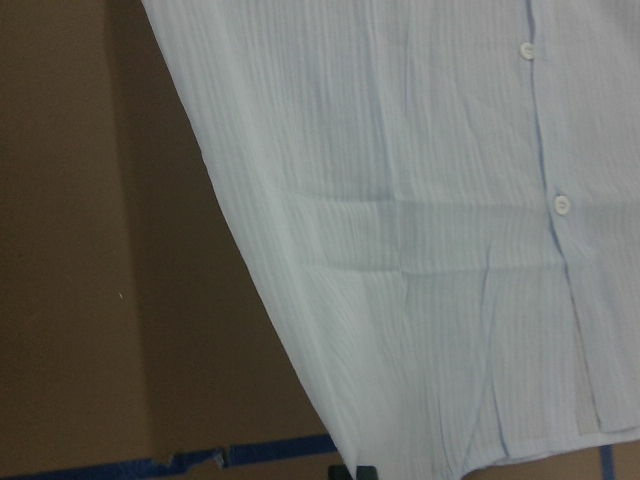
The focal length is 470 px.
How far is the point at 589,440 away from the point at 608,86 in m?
0.229

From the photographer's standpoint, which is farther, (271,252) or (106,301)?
(106,301)

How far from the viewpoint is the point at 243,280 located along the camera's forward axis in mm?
239

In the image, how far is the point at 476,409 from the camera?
0.852ft

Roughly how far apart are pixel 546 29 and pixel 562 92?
4.3 centimetres

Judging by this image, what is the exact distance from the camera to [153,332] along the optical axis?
22.5cm

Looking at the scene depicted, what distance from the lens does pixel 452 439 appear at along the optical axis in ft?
0.836

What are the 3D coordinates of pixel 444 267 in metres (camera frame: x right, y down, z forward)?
(0.070, 0.014, 0.263)

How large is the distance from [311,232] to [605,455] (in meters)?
0.224

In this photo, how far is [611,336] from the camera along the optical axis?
0.288m

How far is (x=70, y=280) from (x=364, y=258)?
147mm

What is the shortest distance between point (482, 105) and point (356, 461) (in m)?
0.217

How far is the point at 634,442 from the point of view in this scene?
286 mm

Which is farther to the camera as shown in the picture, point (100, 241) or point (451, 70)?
point (451, 70)

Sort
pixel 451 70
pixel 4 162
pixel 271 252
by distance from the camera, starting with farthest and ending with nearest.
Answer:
1. pixel 451 70
2. pixel 4 162
3. pixel 271 252

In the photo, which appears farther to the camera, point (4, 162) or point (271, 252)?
point (4, 162)

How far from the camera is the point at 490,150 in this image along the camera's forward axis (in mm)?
281

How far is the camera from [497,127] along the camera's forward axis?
11.24 inches

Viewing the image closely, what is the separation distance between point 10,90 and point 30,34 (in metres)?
0.031

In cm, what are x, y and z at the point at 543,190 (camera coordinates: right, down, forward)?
(13.7, -3.2, 28.6)

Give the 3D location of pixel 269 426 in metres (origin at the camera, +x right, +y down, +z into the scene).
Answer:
(-0.025, 0.091, 0.231)

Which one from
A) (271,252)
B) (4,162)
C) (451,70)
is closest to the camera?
(271,252)

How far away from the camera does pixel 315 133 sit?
25.6 cm
